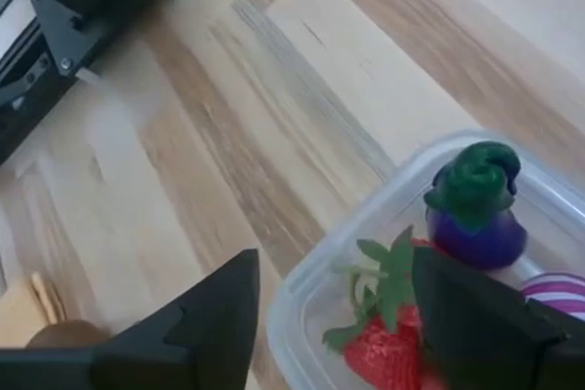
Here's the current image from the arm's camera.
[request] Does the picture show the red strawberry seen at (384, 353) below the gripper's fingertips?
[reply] Yes.
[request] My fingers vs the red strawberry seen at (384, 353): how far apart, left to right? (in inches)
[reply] Maybe 0.8 inches right.
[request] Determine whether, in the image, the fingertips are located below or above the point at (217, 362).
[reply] The fingertips appear above the point at (217, 362) in the image.
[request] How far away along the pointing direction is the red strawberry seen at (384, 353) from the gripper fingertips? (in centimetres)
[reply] That'd be 2.3 centimetres.
